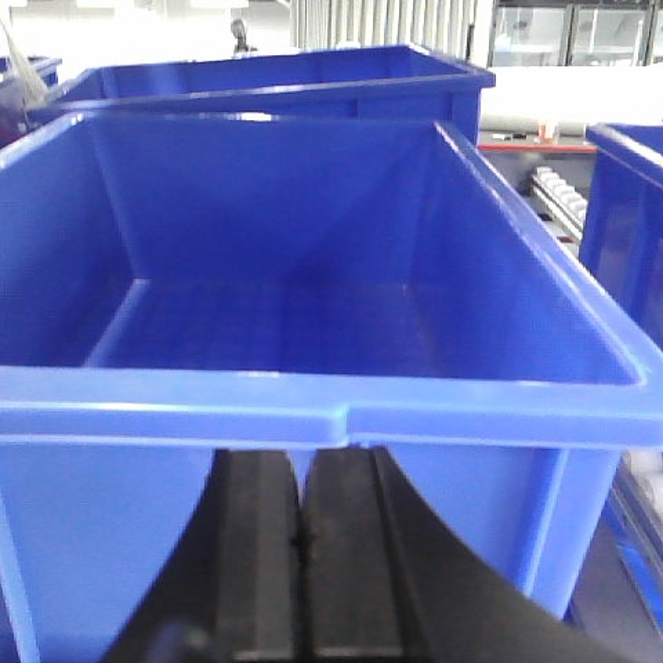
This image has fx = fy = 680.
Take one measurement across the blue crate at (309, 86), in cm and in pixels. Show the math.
Real size ≈ 47.5 cm
Opposite edges: (79, 76), (479, 95)
Size in the image = √((479 - 79)² + (95 - 76)²) = 400 px
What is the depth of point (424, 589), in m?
0.08
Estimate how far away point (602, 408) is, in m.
0.23
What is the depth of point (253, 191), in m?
0.66
